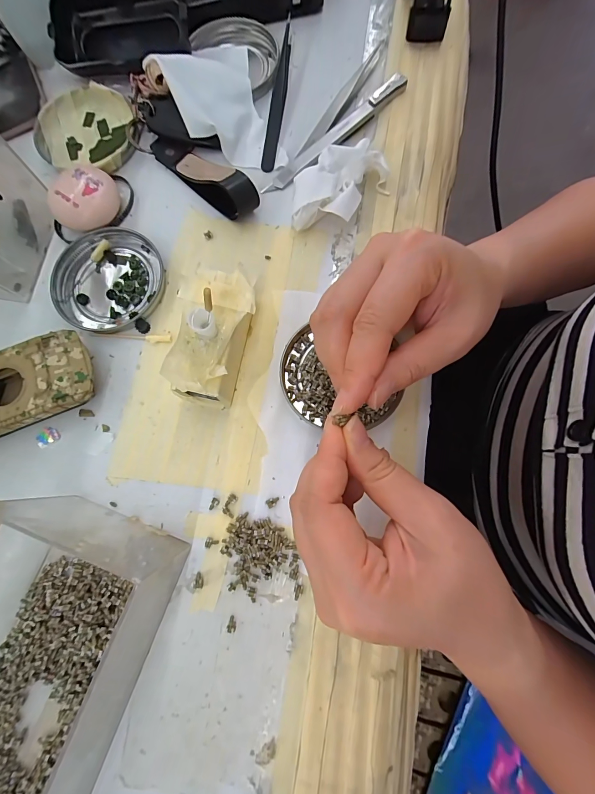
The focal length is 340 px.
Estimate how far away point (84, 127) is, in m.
0.265
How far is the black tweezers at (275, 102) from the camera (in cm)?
26.8
